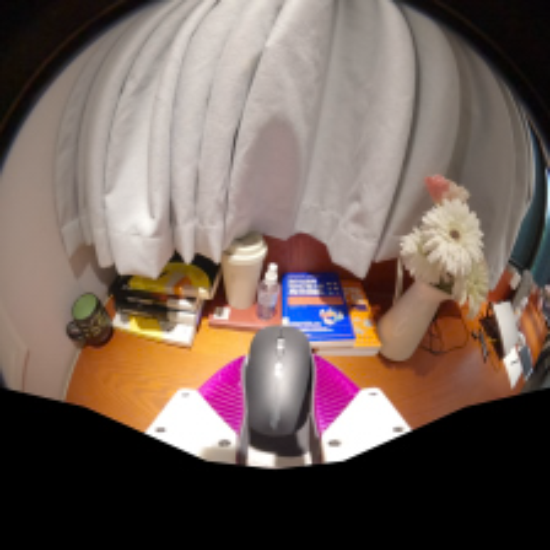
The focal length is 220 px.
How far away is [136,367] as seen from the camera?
22.39 inches

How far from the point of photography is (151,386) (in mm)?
527

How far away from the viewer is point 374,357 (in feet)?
2.23

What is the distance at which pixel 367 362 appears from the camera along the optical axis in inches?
26.15

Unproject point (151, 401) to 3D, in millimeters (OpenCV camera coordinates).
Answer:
(-382, 391, 486)

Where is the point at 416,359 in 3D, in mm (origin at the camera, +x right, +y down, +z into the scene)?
(549, 333, 653)

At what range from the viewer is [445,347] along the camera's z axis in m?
0.68

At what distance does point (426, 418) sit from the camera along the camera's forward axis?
1.473ft

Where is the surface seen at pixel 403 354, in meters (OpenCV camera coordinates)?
(0.447, 0.280, 0.611)

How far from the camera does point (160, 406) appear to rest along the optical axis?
48.3cm

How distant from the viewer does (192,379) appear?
579 mm

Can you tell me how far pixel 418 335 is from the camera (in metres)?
0.56

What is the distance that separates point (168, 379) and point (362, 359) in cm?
65.8
